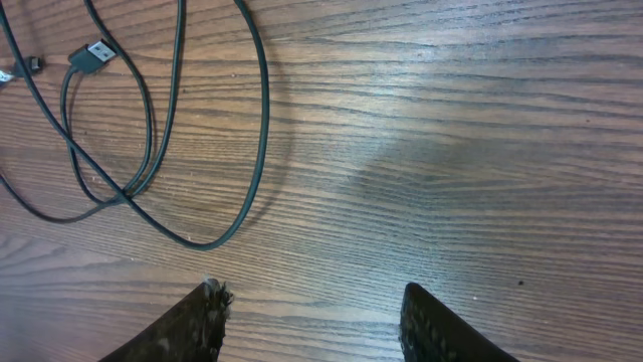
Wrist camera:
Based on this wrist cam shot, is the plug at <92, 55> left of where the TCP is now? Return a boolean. true
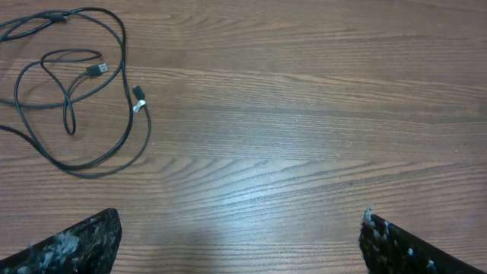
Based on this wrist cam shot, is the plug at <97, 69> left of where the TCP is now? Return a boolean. true
